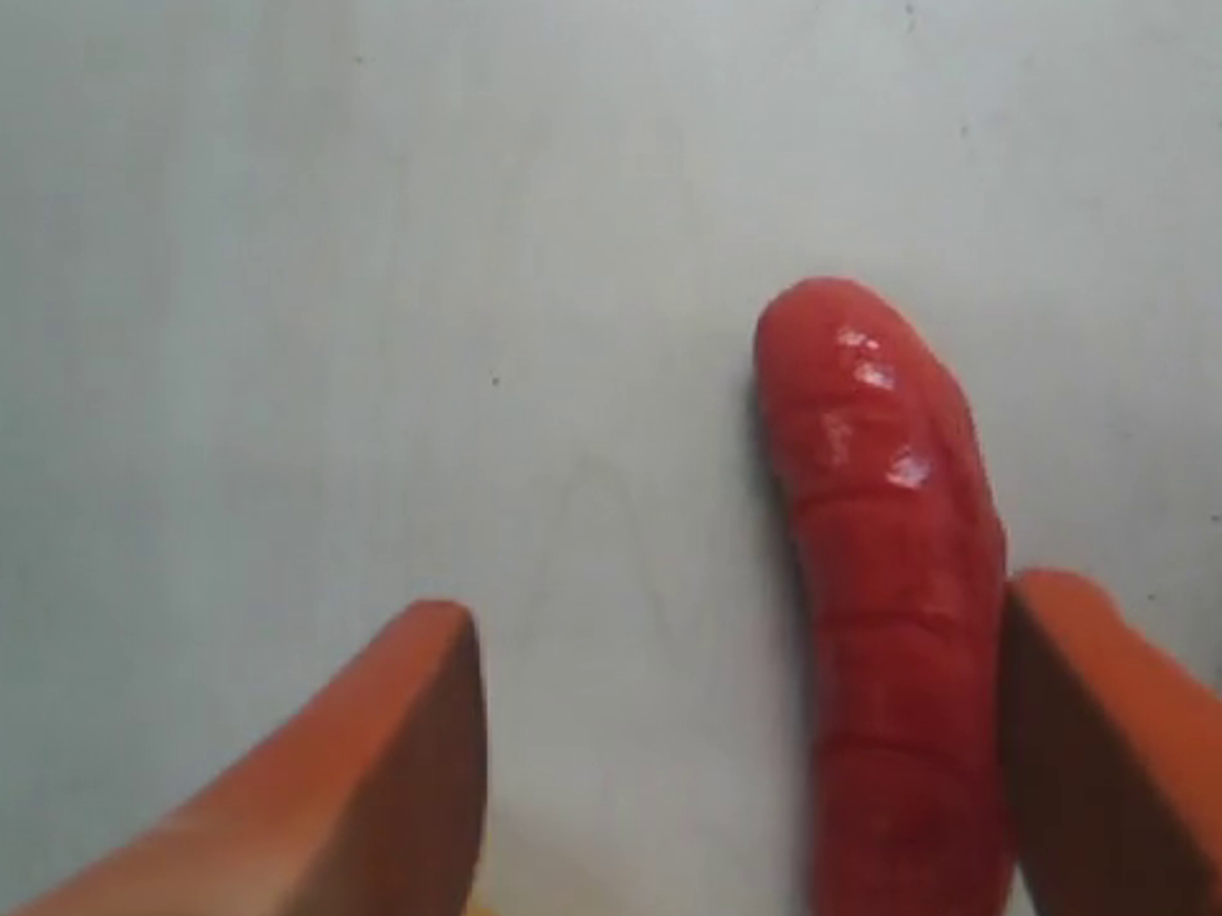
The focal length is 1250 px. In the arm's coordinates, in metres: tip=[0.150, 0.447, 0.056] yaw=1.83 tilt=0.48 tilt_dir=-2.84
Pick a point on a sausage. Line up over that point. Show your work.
Sausage: at (891, 628)
Spot straight below the gripper: (743, 624)
Gap right in the image ≈ 0.019 m
Gap up in the image ≈ 0.002 m
Image right, in the arm's axes = (cos(yaw), sin(yaw)) = (cos(1.83), sin(1.83)) = (-0.256, 0.967)
Image up, in the arm's axes = (-sin(yaw), cos(yaw)) = (-0.967, -0.256)
Move = gap right × image right + gap up × image up = 0.019 × (-0.256, 0.967) + 0.002 × (-0.967, -0.256) = (-0.007, 0.018) m
New position = tip + move = (0.150, 0.447) + (-0.007, 0.018) = (0.143, 0.465) m
Length of the move = √((-0.007)² + 0.018²) = 0.019 m
Lined up before the move (within 0.02 m)? 0.019 < 0.02, so yes
